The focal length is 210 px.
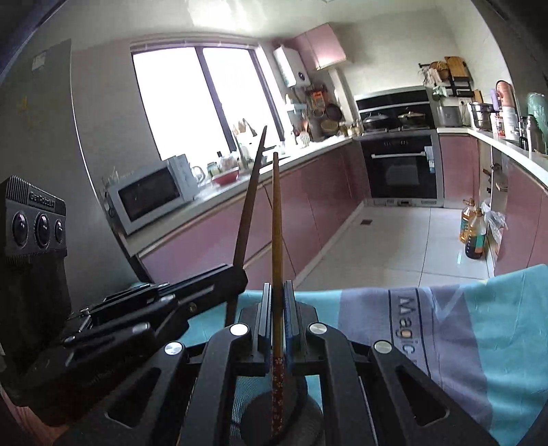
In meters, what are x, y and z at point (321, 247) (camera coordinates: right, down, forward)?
(0.352, 0.079, 1.586)

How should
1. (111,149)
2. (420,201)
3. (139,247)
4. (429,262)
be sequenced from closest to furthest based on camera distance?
(139,247) < (111,149) < (429,262) < (420,201)

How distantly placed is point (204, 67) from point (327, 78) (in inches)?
60.19

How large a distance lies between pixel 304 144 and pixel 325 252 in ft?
3.869

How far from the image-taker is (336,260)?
1532mm

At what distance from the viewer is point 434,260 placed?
112.0 cm

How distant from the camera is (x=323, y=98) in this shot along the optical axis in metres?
2.164

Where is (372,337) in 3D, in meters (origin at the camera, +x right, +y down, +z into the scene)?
(0.104, 0.107, 0.191)

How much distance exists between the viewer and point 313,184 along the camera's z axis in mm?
1445

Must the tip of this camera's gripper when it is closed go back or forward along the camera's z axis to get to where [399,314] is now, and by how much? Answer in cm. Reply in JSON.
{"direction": "forward", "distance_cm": 7.0}

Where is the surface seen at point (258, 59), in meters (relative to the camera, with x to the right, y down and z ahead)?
(-0.197, -2.011, 1.739)

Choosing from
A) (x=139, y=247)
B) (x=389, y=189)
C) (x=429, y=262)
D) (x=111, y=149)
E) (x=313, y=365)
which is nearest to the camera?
(x=313, y=365)

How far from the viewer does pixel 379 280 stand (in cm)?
119.5

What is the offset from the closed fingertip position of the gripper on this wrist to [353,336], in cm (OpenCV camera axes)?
(8.5, 7.2, 7.3)

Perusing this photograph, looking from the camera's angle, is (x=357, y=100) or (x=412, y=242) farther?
(x=357, y=100)

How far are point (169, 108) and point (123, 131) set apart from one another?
44.5cm

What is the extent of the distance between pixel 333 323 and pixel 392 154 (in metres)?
2.020

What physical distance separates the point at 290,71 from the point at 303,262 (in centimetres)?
204.9

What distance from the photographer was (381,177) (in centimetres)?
190.6

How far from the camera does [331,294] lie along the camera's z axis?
10.39 inches

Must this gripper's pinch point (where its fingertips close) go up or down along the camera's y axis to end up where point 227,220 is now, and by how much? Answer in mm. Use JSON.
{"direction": "up", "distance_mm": 115}

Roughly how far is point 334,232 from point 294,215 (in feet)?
1.839

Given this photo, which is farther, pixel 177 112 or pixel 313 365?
pixel 177 112

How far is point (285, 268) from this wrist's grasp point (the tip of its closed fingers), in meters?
1.167

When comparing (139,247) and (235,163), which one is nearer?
(139,247)

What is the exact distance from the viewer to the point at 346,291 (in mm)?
257

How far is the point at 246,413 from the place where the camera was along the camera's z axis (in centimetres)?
15.1
